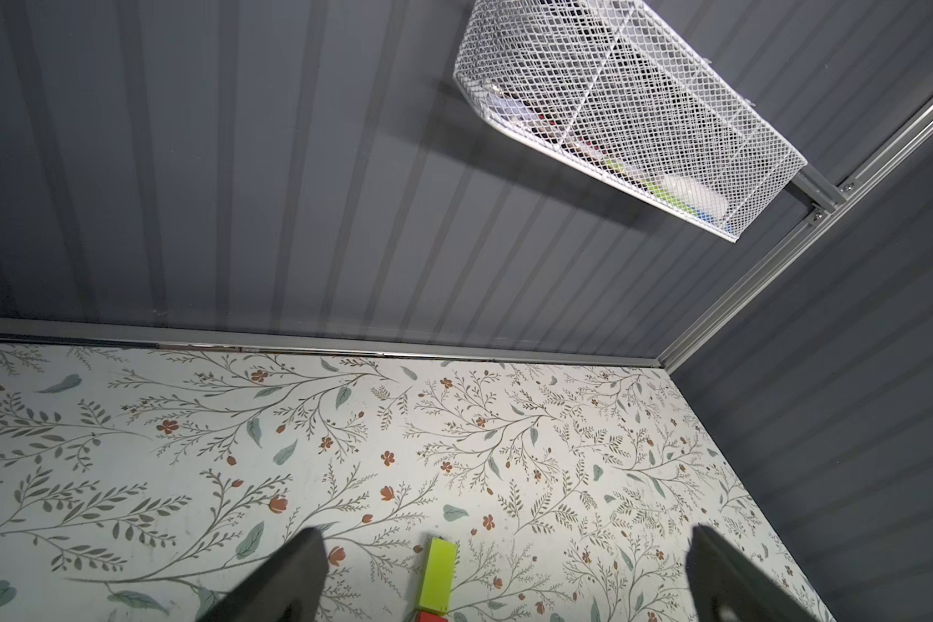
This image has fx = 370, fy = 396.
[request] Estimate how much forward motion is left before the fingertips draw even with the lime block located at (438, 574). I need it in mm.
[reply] 171 mm
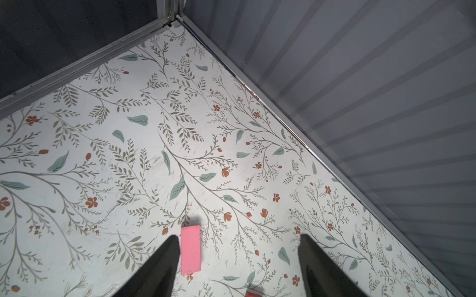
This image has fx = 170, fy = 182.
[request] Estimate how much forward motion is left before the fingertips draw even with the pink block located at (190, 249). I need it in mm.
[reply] 95 mm
